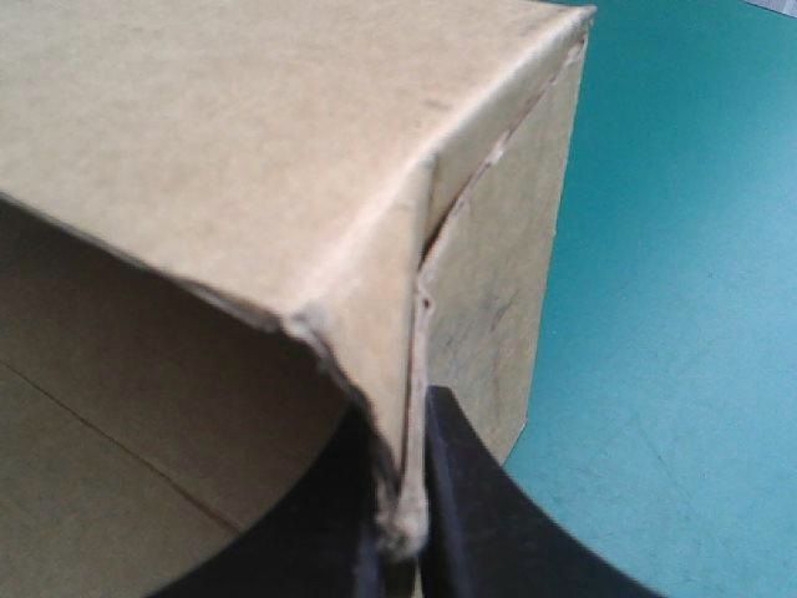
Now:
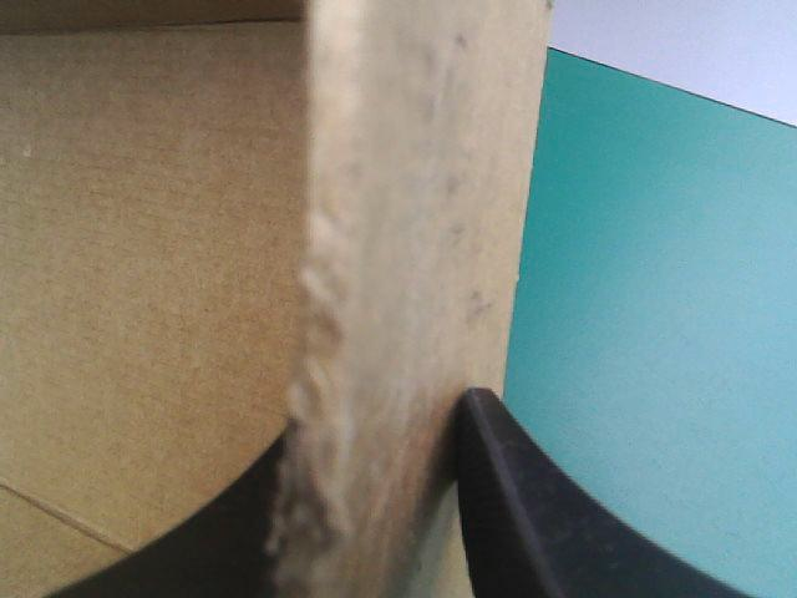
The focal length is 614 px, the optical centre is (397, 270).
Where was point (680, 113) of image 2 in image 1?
out of view
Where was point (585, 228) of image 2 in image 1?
[792, 140]
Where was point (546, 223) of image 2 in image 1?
[735, 129]
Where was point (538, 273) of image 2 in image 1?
[732, 181]
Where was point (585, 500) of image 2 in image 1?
on the gripper
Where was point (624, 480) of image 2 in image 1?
out of view
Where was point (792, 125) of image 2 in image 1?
out of view
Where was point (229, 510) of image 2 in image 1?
on the gripper
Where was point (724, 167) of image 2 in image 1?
out of view
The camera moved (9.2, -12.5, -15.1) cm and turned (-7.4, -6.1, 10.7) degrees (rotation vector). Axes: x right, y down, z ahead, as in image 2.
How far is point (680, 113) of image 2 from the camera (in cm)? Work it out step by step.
In image 1: out of view, so can't triangulate
Estimated depth ≈ 47.6 cm
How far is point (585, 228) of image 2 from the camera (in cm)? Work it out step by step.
In image 1: (792, 140)
Lens distortion: small
Corrected for the turn = (792, 140) rotated by (7.4, 6.1, -10.7) degrees = (869, -48)
Shift in x = 869 − 585 = 284 px
Pixels from centre = 869 − 397 = 472 px
Depth = (focal length × move right − pixels from centre × move ahead) / shift = (614 × 9.2 − 472 × (-15.1)) / 284 = (5648.8 − (-7127.2)) / 284 = 12776 / 284 = 45.0 cm
